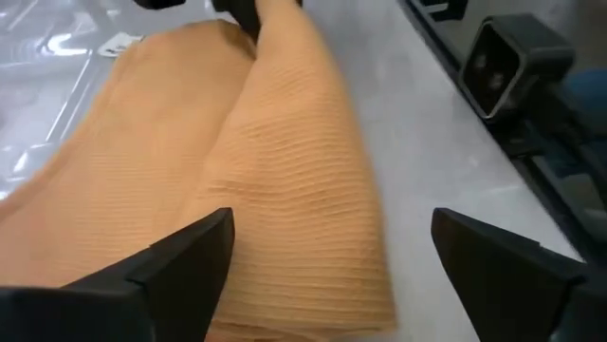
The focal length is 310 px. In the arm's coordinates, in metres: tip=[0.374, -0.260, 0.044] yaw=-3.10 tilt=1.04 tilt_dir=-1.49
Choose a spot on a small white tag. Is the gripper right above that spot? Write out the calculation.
Small white tag: at (106, 50)
Going straight down, the gripper lands at: (336, 281)
Error right in the image ≈ -0.221 m
Error up in the image ≈ 0.245 m
Image right, in the arm's axes = (cos(yaw), sin(yaw)) = (cos(-3.10), sin(-3.10)) = (-0.999, -0.042)
Image up, in the arm's axes = (-sin(yaw), cos(yaw)) = (0.042, -0.999)
Move = error right × image right + error up × image up = -0.221 × (-0.999, -0.042) + 0.245 × (0.042, -0.999) = (0.231, -0.235) m
Goal = tip + move = (0.374, -0.260) + (0.231, -0.235) = (0.605, -0.495) m
Length of the move = √(0.231² + (-0.235)²) = 0.330 m
Lined up (within 0.02 m)? 0.330 ≥ 0.02, so no
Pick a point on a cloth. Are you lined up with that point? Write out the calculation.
Cloth: at (174, 138)
Going straight down, the gripper lands at: (336, 281)
Error right in the image ≈ -0.102 m
Error up in the image ≈ 0.095 m
Image right, in the arm's axes = (cos(yaw), sin(yaw)) = (cos(-3.10), sin(-3.10)) = (-0.999, -0.042)
Image up, in the arm's axes = (-sin(yaw), cos(yaw)) = (0.042, -0.999)
Move = error right × image right + error up × image up = -0.102 × (-0.999, -0.042) + 0.095 × (0.042, -0.999) = (0.106, -0.091) m
Goal = tip + move = (0.374, -0.260) + (0.106, -0.091) = (0.480, -0.351) m
Length of the move = √(0.106² + (-0.091)²) = 0.140 m
Lined up (within 0.02 m)? 0.140 ≥ 0.02, so no
